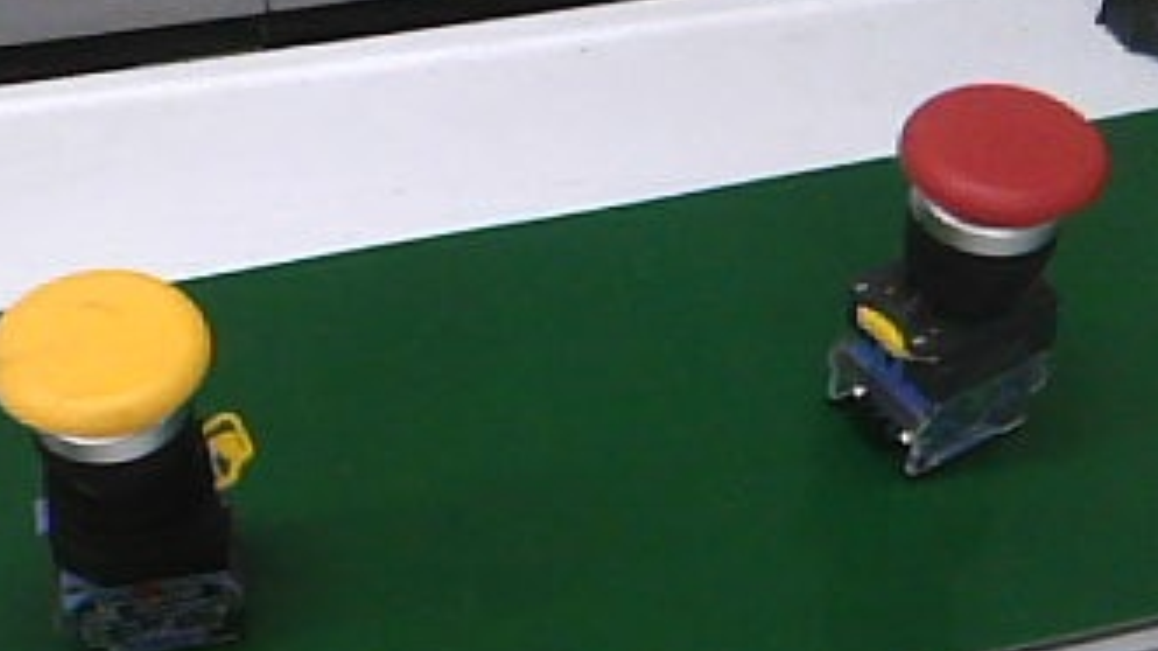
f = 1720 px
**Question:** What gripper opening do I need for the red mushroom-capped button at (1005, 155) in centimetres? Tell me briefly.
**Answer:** About 3.7cm, judging by the image.

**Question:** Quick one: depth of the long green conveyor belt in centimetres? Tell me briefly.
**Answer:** 37.0cm, roughly.

